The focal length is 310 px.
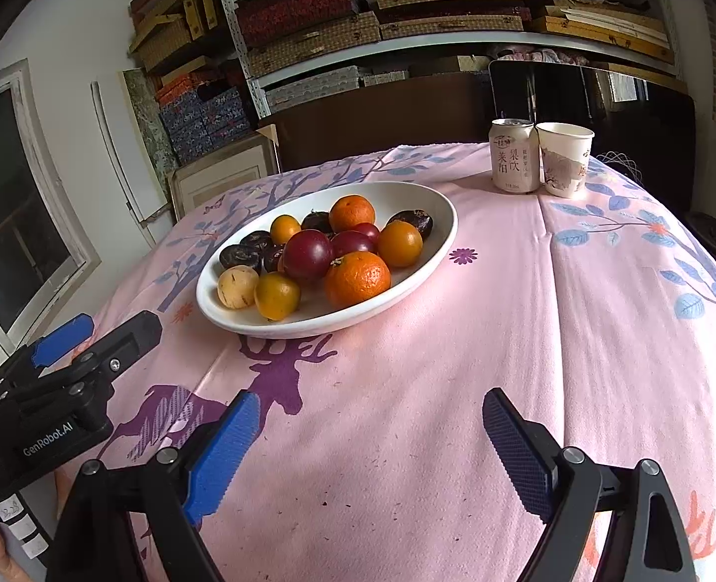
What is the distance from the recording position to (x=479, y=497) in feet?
0.365

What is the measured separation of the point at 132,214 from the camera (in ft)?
3.761

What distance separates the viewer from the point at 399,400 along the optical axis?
0.170 metres

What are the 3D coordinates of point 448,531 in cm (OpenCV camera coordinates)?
(4.0, 10.8, 10.2)

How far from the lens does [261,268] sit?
29.9cm

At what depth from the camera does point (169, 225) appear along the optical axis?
1.378 m

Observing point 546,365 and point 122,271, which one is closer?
point 546,365

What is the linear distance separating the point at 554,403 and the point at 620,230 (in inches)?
8.42

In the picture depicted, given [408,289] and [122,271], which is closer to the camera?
[408,289]

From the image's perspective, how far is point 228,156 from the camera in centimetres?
116.9

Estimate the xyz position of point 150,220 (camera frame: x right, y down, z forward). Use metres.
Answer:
(-1.042, -0.366, 1.255)

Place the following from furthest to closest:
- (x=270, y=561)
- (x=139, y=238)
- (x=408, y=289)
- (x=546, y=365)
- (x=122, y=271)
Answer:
(x=139, y=238)
(x=122, y=271)
(x=408, y=289)
(x=546, y=365)
(x=270, y=561)

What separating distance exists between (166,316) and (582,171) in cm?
52.1

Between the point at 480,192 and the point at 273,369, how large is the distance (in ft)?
1.029

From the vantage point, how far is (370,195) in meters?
0.363

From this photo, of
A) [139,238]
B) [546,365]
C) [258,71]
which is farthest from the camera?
[139,238]

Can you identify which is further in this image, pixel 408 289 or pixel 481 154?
pixel 481 154

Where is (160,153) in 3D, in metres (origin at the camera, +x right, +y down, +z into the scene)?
(-1.044, -0.739, 1.251)

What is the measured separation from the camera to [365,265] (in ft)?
0.660

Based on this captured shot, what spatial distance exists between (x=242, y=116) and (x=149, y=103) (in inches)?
23.53

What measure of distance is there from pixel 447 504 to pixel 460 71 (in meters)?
1.239

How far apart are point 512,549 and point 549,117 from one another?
8.677 feet

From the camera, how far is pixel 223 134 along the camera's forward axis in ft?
4.078
